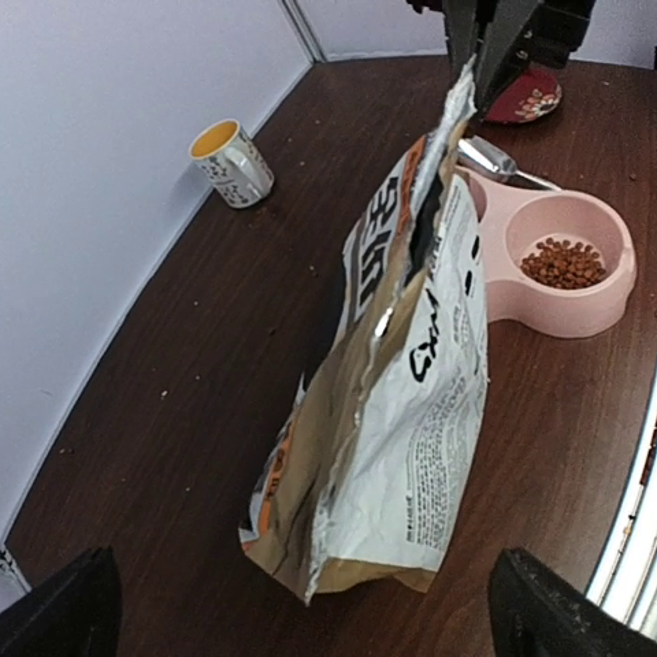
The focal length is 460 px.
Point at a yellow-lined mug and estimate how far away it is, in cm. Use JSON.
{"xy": [223, 149], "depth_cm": 59.9}
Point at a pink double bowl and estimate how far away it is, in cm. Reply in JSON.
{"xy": [518, 218], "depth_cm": 43.3}
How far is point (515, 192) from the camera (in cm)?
43.9
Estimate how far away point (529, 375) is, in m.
0.400
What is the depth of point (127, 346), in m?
0.669
